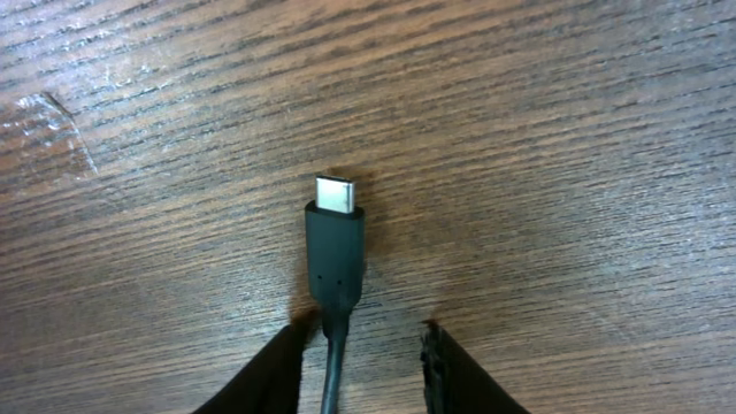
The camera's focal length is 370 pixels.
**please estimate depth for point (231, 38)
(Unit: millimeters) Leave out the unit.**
66

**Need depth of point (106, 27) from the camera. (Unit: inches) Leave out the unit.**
2.6

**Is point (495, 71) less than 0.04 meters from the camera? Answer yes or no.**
no

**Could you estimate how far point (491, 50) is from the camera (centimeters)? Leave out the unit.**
6.5

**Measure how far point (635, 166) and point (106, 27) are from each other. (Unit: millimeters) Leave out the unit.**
103

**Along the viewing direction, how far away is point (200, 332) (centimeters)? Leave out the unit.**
9.7

